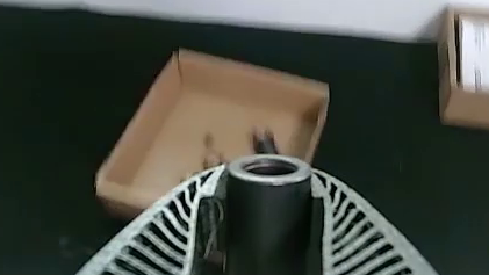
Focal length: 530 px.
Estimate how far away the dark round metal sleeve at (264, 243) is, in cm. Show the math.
Actual span ≈ 1.9 cm
Edges: (227, 243), (308, 244)
Apparent span = √((308 - 227)² + (244 - 243)²) = 81 px
Distance from the camera = focal length × actual span / apparent span = 530 × 1.9 / 81 = 12.4 cm
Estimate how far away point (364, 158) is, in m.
0.490
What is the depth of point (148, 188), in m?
0.472
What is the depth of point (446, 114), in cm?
50.9
